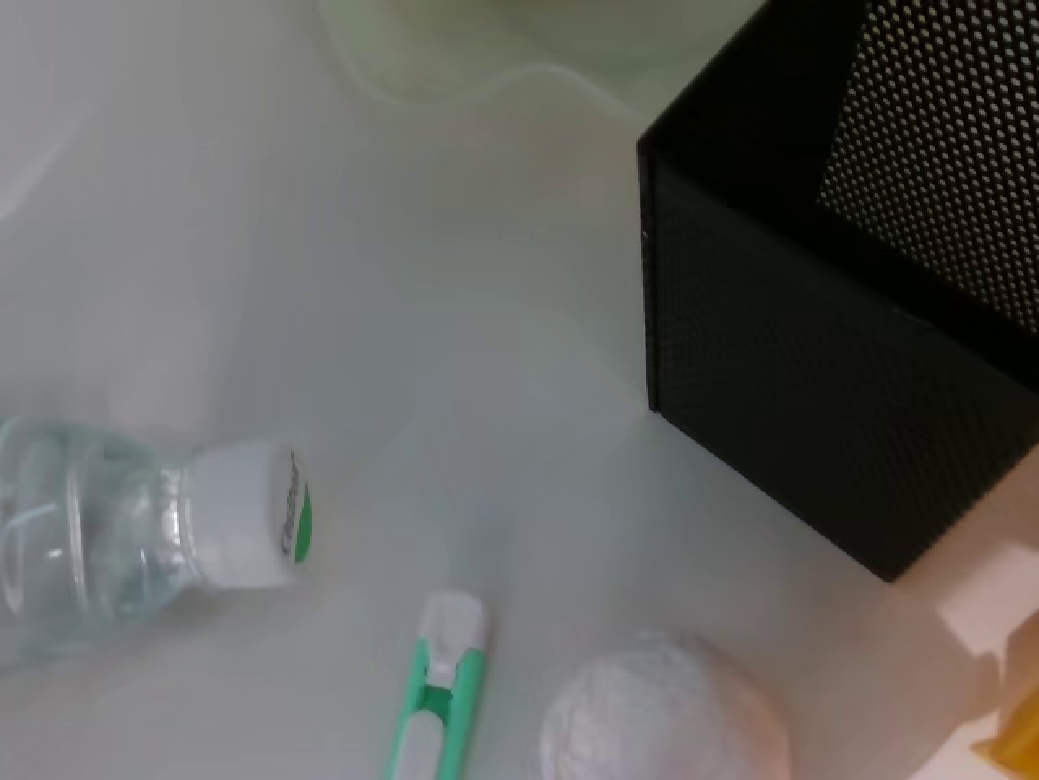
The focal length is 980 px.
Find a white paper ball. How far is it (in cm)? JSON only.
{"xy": [666, 714], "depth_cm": 22.1}
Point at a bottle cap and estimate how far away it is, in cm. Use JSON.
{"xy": [250, 512], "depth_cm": 24.4}
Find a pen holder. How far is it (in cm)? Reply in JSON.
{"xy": [814, 359], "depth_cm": 16.7}
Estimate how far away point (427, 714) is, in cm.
22.6
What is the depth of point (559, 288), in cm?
26.6
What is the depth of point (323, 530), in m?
0.247
